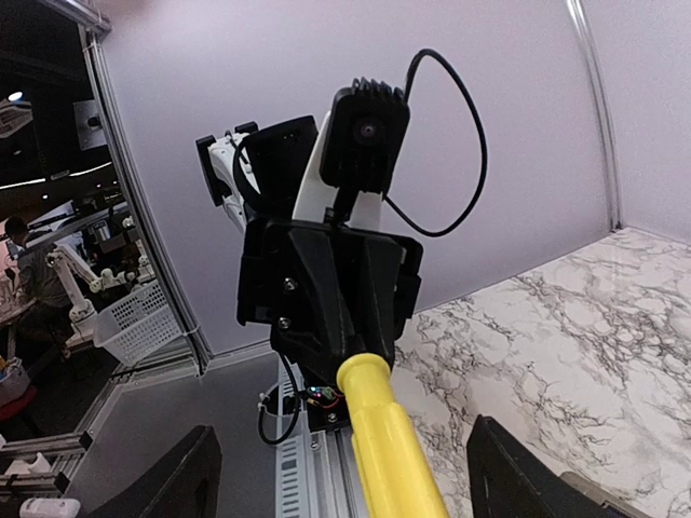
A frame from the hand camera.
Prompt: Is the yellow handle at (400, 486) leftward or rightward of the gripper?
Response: right

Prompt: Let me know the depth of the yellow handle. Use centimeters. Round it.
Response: 7 centimetres

